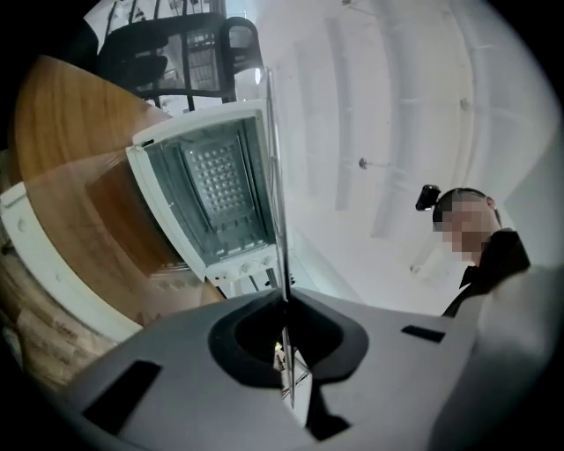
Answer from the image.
Checking point (226,255) against point (323,245), the one with less depth is point (226,255).
The real-world distance between point (346,164) and point (272,238) is approximately 349 centimetres.
From where the picture was taken, point (346,164) is about 302 centimetres away.
